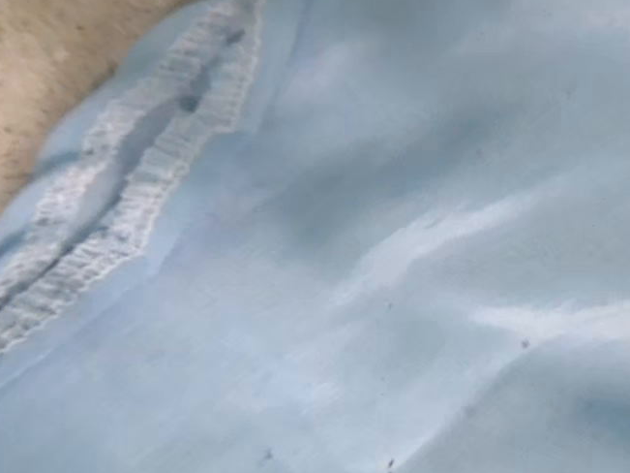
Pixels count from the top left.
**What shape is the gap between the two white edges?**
Long, narrow and slanted

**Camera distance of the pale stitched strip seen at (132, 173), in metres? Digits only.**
0.133

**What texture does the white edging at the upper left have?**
It has a ribbed, ruffled texture with many short lines running across it.

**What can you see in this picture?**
A blurry close-up of smooth, pale blue material with soft folds and a white trimmed opening at the upper left, beside a patch of tan surface.

